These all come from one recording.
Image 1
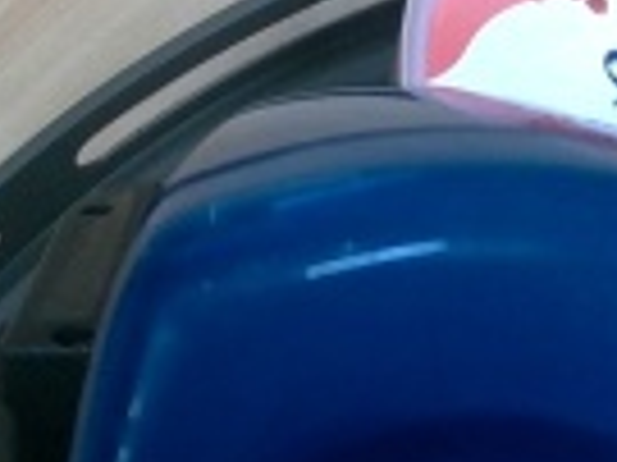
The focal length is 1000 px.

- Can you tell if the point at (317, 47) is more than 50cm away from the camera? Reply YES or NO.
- NO
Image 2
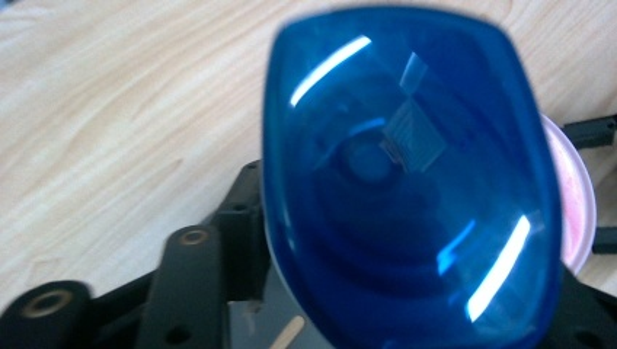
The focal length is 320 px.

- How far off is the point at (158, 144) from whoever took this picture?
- about 21.2cm
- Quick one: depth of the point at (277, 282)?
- about 18.7cm
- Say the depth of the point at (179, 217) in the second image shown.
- about 19.8cm
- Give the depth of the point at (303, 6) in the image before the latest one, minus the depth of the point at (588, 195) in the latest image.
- 5.4cm
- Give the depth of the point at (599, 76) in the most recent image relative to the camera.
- about 23.5cm
